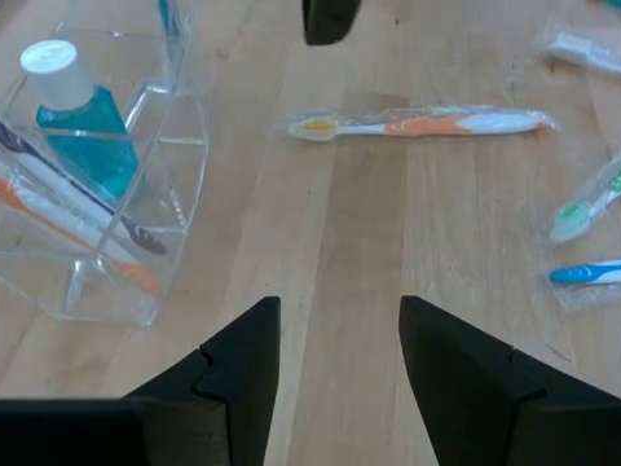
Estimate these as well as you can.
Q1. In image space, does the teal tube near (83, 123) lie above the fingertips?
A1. Yes.

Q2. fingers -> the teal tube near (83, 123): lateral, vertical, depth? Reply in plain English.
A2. Estimate: 111 mm to the left, 39 mm up and 104 mm forward.

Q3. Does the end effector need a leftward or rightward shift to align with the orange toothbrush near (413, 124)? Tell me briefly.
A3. Confirmed: right.

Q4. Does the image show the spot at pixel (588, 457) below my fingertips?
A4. Yes.

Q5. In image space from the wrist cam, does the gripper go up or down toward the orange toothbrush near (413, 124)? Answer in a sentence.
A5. That's a move up.

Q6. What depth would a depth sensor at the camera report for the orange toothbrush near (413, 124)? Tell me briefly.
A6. Looks like 286 mm.

